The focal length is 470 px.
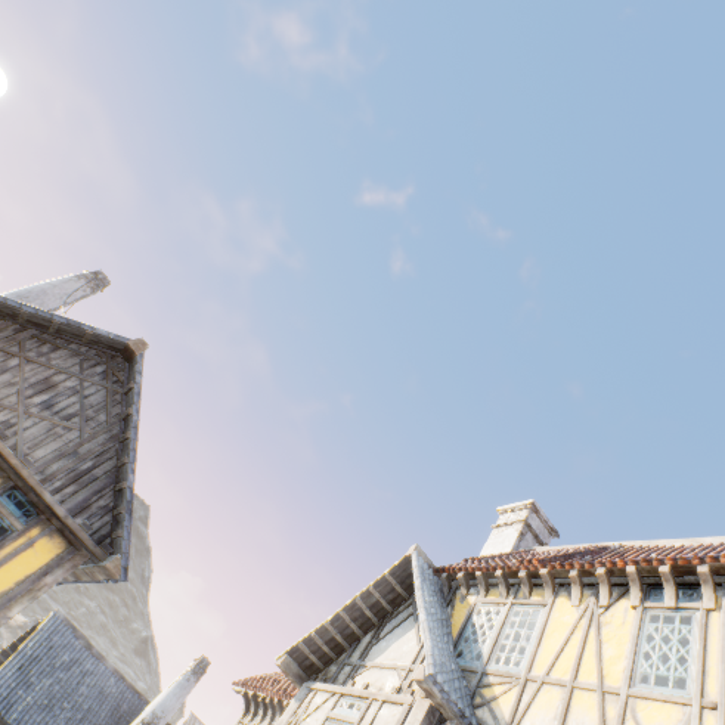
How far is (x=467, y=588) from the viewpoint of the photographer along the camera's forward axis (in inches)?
371

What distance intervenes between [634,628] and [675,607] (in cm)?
67

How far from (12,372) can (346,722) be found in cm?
880

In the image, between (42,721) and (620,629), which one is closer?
(620,629)

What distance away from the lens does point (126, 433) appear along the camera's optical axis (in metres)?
9.75

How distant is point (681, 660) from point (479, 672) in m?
3.17

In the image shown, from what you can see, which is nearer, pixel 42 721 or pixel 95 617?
pixel 42 721

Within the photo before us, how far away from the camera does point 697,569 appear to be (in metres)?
6.26

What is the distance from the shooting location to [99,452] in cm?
981

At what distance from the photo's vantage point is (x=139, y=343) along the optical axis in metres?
10.4

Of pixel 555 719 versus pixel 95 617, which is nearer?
pixel 555 719

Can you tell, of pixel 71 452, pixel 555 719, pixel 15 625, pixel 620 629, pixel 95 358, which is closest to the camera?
pixel 555 719

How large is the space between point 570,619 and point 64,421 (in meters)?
9.99

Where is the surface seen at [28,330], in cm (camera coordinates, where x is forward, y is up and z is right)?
(989, 53, -637)

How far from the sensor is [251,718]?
1204cm

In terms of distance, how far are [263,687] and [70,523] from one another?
23.2 feet

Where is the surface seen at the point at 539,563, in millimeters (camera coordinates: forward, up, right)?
(8320, -3827, 3374)

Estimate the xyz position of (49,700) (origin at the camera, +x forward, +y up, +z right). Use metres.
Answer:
(16.73, -12.06, -10.95)

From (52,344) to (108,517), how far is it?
359 centimetres

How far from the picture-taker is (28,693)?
16.4m

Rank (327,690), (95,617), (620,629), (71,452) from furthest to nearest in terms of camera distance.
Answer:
(95,617)
(71,452)
(327,690)
(620,629)

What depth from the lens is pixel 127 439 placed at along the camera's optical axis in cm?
979

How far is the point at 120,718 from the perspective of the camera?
1832 cm
